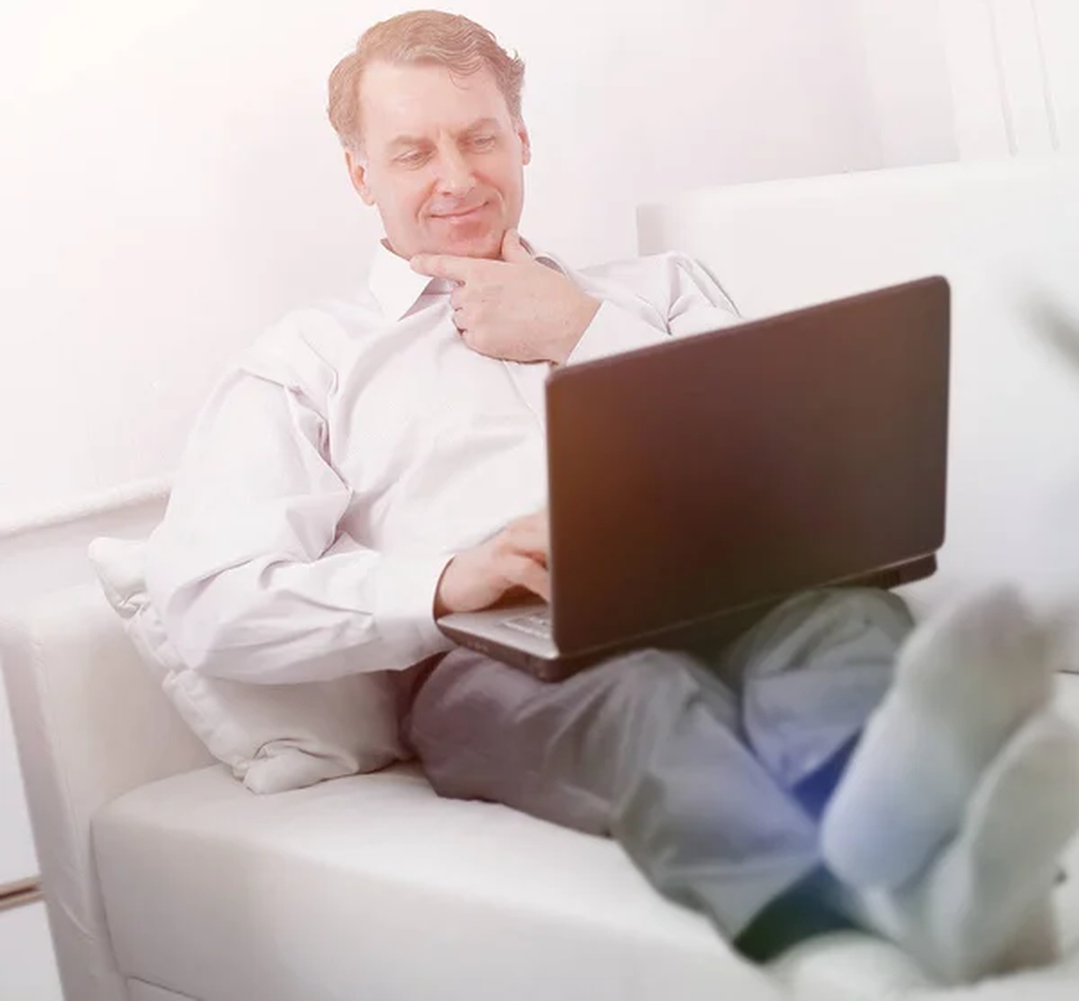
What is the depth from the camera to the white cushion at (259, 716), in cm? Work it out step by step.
Edges: (99, 582), (404, 750)
True size across the view ≈ 34.2 cm
Size in pixels = √((404 − 99)² + (750 − 582)²) = 348 px
Focal length ≈ 2880 px
Distance from the camera = focal length × true size / size in pixels = 2880 × 34.2 / 348 = 283.0 cm
